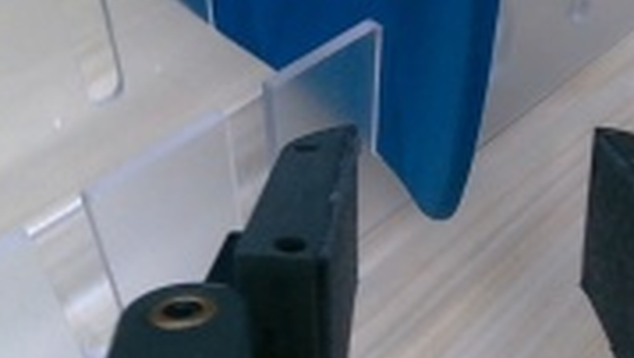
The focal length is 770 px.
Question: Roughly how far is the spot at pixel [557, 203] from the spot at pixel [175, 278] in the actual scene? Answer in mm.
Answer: 110 millimetres.

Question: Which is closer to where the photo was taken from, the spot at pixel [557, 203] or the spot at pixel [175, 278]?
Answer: The spot at pixel [175, 278].

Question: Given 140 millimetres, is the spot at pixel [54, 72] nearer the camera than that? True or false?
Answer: False.

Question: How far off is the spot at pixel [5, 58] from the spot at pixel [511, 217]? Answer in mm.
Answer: 131 millimetres.

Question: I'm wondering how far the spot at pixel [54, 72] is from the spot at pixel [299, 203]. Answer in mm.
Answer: 124 millimetres.

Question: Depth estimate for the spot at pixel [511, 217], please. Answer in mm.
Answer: 208 millimetres.

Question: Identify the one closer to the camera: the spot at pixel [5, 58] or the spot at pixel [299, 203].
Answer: The spot at pixel [299, 203].

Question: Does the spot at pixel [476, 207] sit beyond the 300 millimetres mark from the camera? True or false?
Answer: False.

